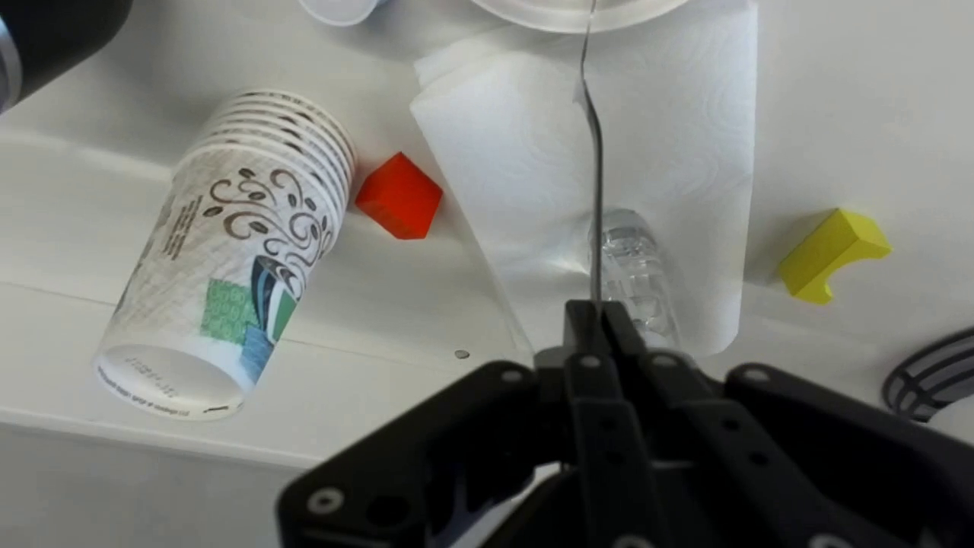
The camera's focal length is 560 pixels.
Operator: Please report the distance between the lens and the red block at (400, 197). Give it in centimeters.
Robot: 34
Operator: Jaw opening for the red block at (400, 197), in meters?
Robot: 0.05
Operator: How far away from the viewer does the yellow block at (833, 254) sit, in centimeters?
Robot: 37
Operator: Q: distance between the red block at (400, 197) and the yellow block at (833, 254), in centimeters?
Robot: 28
